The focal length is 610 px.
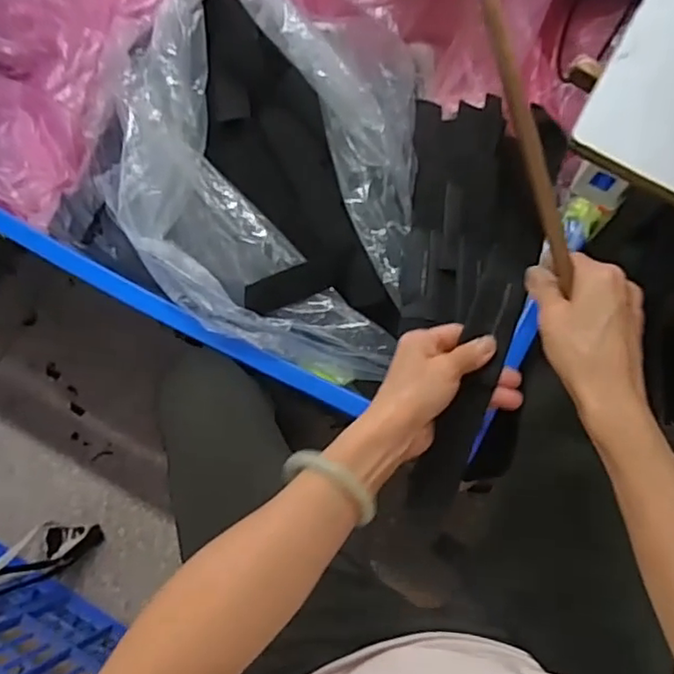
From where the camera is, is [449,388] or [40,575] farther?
[40,575]

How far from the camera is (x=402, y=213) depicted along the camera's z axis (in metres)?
0.718

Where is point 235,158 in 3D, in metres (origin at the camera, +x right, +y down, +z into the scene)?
(-0.110, -0.193, 0.709)

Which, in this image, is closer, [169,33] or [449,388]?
[449,388]

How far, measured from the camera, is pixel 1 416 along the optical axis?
42.45 inches

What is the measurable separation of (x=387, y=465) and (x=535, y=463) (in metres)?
0.244

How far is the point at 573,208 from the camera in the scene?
25.86 inches

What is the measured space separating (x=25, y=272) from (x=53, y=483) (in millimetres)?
370

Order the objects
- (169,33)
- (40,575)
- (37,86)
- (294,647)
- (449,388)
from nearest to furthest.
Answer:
(449,388) → (294,647) → (169,33) → (37,86) → (40,575)

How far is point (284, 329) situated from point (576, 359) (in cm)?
37.0

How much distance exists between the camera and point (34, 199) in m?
0.787

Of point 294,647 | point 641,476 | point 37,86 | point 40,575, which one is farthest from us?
point 40,575

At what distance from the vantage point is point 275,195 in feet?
2.288

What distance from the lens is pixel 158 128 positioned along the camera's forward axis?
0.666 m

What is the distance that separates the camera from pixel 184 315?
65.4cm

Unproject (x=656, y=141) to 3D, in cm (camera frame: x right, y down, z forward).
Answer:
(20.6, -12.2, 39.0)

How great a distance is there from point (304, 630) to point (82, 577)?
627 mm

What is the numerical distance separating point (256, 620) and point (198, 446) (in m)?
0.242

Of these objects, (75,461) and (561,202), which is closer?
(561,202)

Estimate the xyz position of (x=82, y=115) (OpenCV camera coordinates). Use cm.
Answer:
(-31.4, -26.8, 80.8)

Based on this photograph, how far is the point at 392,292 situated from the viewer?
0.689 meters

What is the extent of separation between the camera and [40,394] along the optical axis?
1.085m

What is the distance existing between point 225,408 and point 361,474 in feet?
0.723
